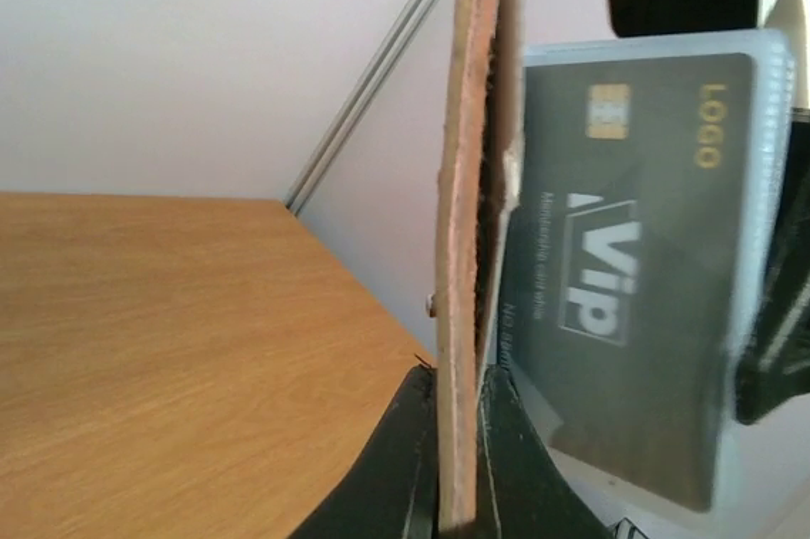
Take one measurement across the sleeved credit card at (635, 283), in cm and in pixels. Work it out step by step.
Physical size ≈ 8.8 cm
Opposite edges: (614, 478), (663, 35)
Apparent size = √((663 - 614)² + (478 - 35)²) = 446 px
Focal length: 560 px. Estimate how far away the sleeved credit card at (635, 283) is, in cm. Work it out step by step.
Depth = focal length × physical size / apparent size = 560 × 8.8 / 446 = 11.0 cm
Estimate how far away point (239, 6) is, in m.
0.676
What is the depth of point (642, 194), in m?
0.107
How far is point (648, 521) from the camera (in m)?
0.765
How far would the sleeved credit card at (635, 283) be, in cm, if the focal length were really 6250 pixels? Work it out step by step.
Depth = focal length × physical size / apparent size = 6250 × 8.8 / 446 = 123.3 cm
